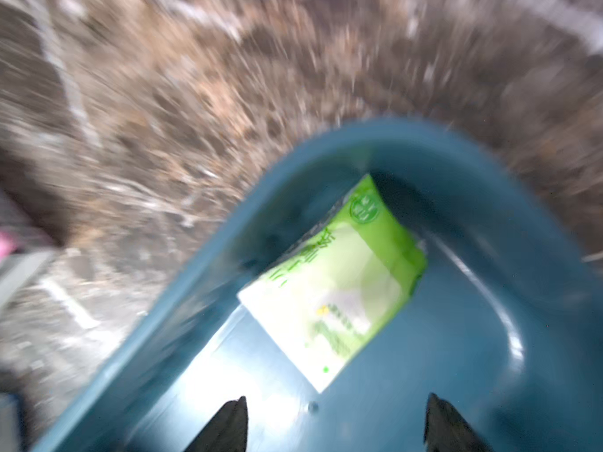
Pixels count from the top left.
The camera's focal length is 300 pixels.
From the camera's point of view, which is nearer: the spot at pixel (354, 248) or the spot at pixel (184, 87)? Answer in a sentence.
That would be the spot at pixel (354, 248).

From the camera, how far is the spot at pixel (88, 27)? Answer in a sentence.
Its depth is about 6.3 inches.

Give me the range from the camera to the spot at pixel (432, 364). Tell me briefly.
Approximately 5.8 inches.

